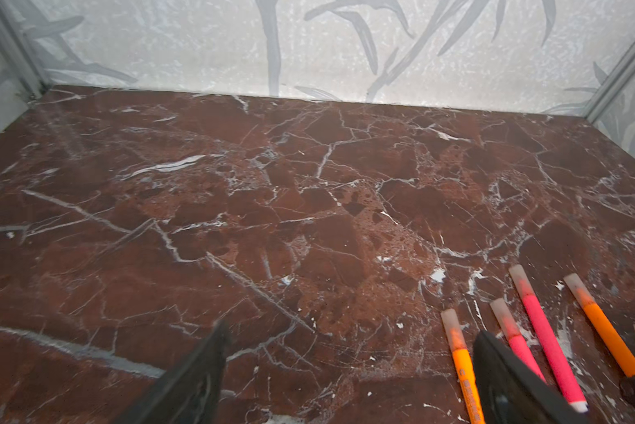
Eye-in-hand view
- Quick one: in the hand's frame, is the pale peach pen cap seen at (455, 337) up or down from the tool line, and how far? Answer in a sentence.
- The up/down offset of the pale peach pen cap seen at (455, 337) from the tool axis, in the end effector's frame, is 15.1 centimetres down.
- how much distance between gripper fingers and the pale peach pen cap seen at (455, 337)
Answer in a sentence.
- The separation between the fingertips and the pale peach pen cap seen at (455, 337) measures 21.8 centimetres.
